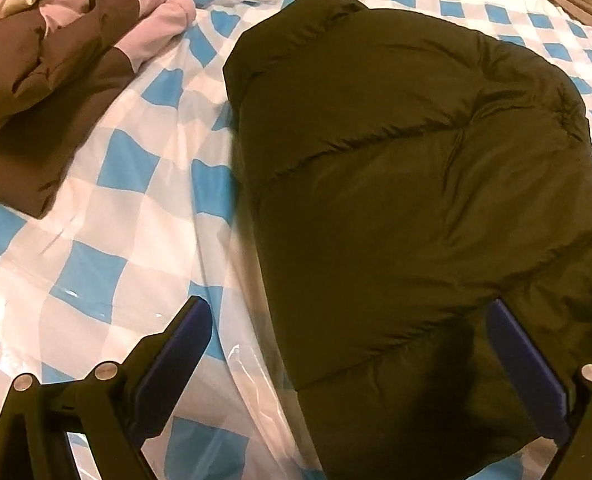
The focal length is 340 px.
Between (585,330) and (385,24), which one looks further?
(385,24)

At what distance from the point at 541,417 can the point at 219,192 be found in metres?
0.27

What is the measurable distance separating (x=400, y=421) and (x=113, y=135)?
1.037ft

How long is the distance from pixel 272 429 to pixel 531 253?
18.3cm

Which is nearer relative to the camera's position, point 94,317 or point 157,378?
point 157,378

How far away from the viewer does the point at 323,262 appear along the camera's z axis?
16.6cm

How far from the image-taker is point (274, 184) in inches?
8.06

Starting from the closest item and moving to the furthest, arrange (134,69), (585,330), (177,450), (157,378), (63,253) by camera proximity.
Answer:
(157,378) < (585,330) < (177,450) < (63,253) < (134,69)

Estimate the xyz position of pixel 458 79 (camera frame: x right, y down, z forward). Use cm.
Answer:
(10.2, -10.3, 18.7)

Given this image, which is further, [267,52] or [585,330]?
[267,52]

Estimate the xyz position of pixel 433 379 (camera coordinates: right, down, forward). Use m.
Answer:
(0.054, 0.059, 0.126)

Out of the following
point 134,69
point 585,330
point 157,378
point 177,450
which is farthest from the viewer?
point 134,69

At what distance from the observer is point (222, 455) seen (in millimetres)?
189

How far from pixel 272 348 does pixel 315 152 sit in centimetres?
13.3

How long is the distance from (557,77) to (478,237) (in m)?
0.19

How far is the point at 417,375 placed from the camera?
0.13m

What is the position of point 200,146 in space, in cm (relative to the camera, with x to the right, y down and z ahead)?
(-9.6, -8.9, 32.2)

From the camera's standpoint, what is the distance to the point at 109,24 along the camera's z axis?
248 millimetres

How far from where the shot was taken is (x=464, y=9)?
54.0 centimetres

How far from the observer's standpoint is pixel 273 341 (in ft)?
0.76

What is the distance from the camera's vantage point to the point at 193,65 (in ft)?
1.23

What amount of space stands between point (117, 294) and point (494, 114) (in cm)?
28.5

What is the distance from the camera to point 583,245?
0.375ft
